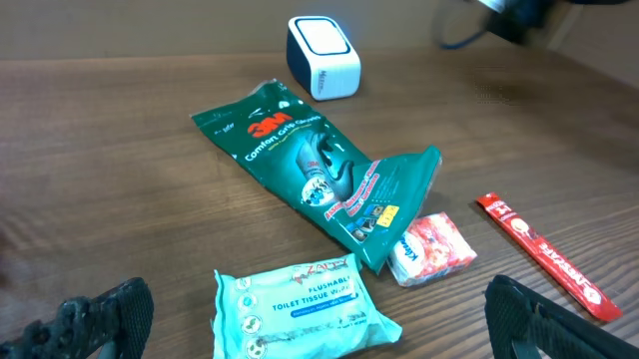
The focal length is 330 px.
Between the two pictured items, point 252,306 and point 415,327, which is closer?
point 252,306

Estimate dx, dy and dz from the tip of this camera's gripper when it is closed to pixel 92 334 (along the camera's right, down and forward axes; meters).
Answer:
(-0.048, -0.001, -0.026)

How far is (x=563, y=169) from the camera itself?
1.489 ft

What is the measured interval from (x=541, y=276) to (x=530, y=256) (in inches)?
0.91

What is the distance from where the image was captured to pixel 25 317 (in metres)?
0.22

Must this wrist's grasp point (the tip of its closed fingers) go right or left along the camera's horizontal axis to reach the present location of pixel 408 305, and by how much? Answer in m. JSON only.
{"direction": "right", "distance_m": 0.075}

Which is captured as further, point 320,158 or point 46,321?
point 320,158

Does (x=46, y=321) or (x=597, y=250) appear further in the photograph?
(x=597, y=250)

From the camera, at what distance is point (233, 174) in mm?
358

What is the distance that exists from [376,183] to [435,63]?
1.587ft

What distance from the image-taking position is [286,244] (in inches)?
11.72

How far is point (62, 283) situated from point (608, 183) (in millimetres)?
630

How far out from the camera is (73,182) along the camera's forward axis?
31.8cm

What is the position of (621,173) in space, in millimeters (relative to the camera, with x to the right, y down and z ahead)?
(440, -11, 467)

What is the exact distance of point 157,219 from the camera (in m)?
0.30

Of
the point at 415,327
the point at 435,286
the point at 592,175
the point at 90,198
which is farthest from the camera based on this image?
the point at 592,175

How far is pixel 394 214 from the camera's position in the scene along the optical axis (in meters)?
0.28

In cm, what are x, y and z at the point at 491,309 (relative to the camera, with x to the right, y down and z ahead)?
(4.8, 3.6, 9.0)

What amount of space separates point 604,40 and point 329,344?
41.00 inches

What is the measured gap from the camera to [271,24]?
58.9 centimetres

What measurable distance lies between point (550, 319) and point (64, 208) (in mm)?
363

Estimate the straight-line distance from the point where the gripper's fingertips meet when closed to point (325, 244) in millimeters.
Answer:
210

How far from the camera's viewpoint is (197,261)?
27.3 cm

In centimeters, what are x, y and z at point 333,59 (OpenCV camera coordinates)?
(2.0, -17.9, 47.8)

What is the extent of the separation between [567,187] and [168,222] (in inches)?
19.06

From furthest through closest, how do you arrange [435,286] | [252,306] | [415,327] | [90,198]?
[90,198] → [435,286] → [415,327] → [252,306]

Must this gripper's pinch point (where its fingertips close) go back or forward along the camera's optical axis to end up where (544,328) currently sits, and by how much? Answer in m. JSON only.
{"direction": "back", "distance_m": 0.025}
